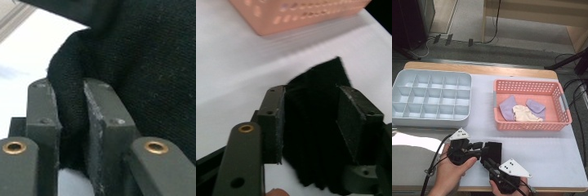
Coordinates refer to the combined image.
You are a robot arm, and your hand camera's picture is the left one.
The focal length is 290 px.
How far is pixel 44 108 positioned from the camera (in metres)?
0.08

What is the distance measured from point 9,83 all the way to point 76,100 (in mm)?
82

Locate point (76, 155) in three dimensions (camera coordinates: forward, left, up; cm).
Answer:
(9.8, 0.7, -2.0)

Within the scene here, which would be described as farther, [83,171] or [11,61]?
[11,61]

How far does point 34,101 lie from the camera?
0.281ft

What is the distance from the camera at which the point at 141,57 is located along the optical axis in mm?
114

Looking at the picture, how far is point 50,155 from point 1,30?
146 millimetres

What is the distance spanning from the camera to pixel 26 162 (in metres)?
0.06

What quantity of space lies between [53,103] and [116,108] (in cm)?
1.9

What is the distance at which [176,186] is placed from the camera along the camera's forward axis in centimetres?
6.0

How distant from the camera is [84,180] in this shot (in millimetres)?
109

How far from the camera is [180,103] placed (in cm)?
11.0

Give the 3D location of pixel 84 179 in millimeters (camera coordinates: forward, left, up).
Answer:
(109, 5, -31)

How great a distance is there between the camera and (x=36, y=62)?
17.1 centimetres

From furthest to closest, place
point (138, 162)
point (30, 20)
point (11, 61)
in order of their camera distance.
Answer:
point (30, 20), point (11, 61), point (138, 162)

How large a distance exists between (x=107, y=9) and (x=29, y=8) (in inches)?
4.91

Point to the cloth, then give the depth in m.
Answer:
(188, 63), 0.108 m

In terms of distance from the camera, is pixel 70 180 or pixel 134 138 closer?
pixel 134 138
